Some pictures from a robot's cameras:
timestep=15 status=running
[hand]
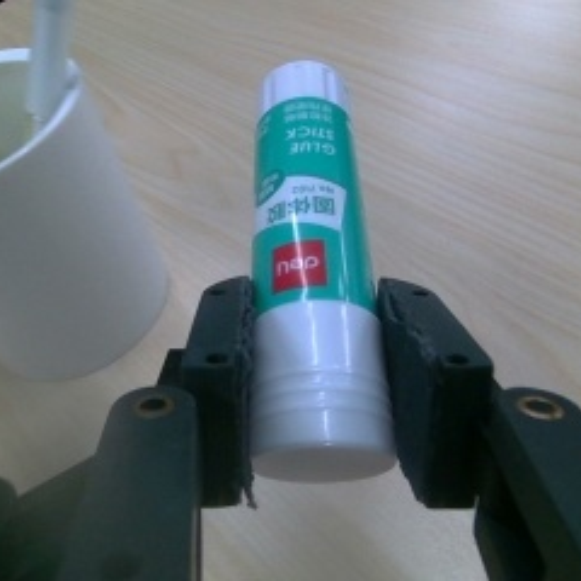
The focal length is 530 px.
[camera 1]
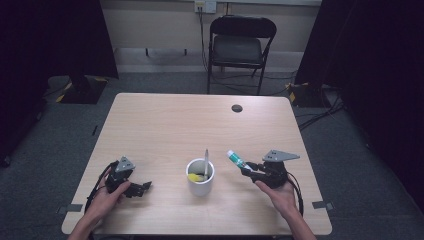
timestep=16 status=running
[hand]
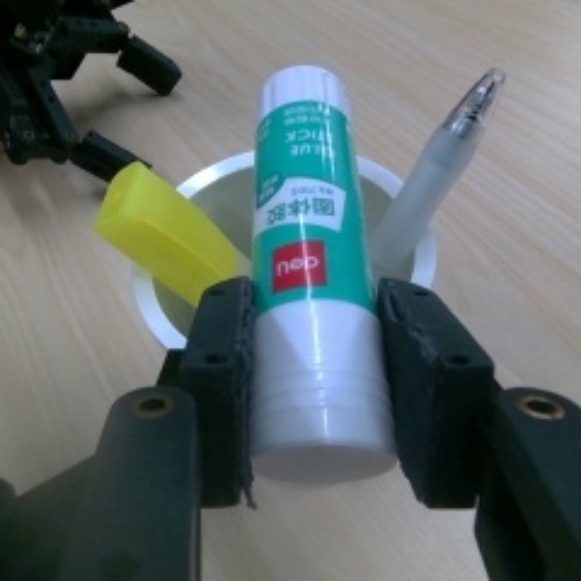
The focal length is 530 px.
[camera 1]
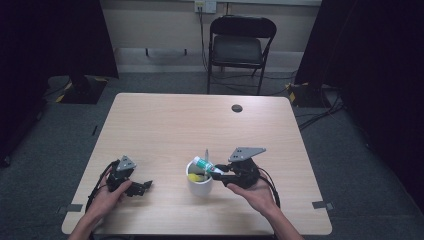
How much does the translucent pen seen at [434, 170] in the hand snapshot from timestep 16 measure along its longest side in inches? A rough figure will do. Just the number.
2
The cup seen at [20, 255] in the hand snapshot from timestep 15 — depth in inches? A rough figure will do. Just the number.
6
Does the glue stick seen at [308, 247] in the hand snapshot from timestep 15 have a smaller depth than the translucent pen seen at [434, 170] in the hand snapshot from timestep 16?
yes
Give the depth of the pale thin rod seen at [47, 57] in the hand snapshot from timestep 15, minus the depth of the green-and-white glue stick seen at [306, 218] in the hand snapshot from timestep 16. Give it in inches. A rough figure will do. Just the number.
2
